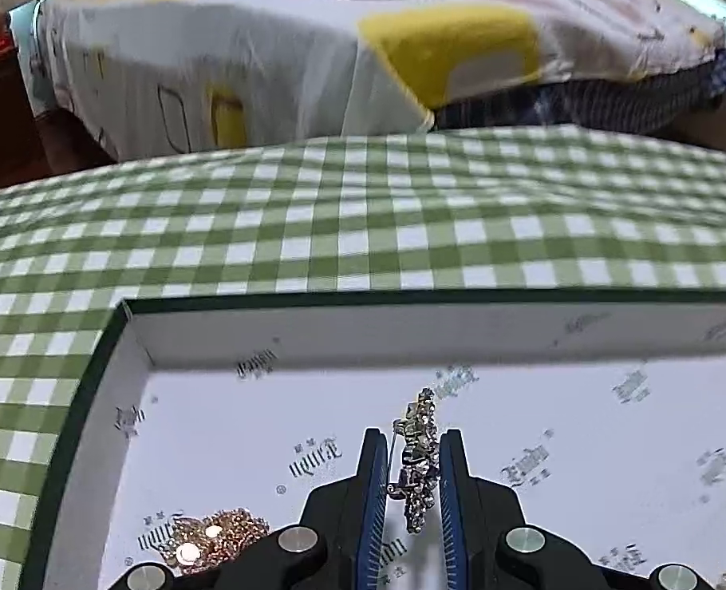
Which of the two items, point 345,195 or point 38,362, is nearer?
point 38,362

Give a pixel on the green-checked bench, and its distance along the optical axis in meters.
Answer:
(334,225), 0.249 meters

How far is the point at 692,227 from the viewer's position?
0.235 meters

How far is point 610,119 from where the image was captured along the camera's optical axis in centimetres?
63.5

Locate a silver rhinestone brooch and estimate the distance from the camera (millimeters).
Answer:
(420,449), 120 millimeters

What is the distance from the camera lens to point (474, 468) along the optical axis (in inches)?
5.94

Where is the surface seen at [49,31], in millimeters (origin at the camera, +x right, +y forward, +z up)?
(-1090, 1244, 900)

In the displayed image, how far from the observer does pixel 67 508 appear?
11.9cm

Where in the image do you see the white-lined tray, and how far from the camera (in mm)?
[191, 361], 185 mm

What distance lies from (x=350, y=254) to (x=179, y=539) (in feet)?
0.483

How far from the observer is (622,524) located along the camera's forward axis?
0.426 ft

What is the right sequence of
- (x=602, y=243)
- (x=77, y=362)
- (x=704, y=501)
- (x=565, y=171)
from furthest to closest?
(x=565, y=171)
(x=602, y=243)
(x=77, y=362)
(x=704, y=501)

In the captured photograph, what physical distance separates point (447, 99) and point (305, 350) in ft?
1.000

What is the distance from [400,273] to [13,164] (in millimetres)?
1942

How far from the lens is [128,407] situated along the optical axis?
166 mm

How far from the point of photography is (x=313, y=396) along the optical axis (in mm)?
175

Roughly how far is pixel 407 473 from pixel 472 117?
38.5 centimetres

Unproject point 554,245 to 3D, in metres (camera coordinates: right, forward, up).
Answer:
(0.091, 0.223, 0.025)

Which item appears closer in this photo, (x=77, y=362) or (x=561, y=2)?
(x=77, y=362)

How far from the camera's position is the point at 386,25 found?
0.350 m
